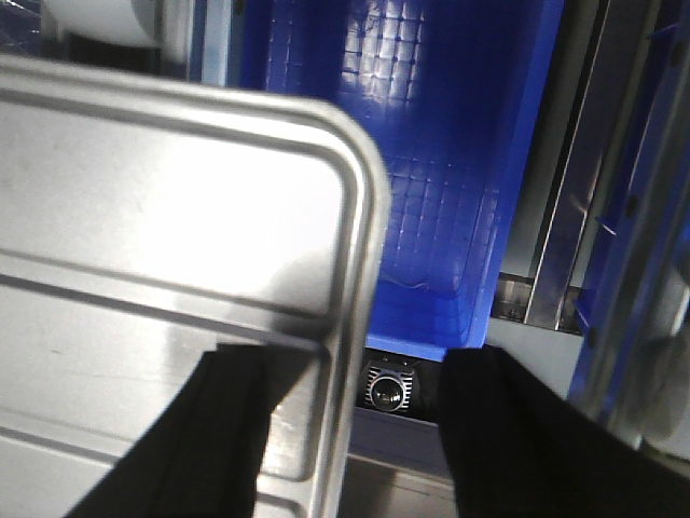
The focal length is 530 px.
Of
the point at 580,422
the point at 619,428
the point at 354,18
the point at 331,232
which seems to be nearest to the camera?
the point at 580,422

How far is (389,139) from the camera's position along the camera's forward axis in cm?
65.3

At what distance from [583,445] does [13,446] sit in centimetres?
14.2

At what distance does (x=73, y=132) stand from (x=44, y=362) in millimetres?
56

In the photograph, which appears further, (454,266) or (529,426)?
(454,266)

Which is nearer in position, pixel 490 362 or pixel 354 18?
pixel 490 362

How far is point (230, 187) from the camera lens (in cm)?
11.5

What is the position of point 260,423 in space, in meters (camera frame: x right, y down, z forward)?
(-0.016, 0.034, 0.101)

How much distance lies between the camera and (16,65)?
0.386 feet

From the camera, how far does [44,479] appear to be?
5.66 inches

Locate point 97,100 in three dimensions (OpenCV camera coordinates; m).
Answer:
(-0.054, -0.030, 0.117)

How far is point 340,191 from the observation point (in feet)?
0.380

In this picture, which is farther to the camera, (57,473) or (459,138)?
(459,138)

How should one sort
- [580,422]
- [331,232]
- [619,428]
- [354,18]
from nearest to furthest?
[580,422]
[331,232]
[619,428]
[354,18]

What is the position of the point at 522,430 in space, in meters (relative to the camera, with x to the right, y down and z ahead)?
(0.028, 0.030, 0.085)

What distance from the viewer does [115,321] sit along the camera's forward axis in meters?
0.125

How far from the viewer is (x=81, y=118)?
0.387 feet

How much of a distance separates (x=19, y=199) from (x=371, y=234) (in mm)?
80

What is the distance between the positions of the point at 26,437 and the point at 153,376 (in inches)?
1.78

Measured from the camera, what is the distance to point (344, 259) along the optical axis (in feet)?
0.387

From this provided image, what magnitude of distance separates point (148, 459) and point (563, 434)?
59 millimetres

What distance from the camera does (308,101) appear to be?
10.8 cm

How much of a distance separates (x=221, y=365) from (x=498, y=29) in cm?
57.0
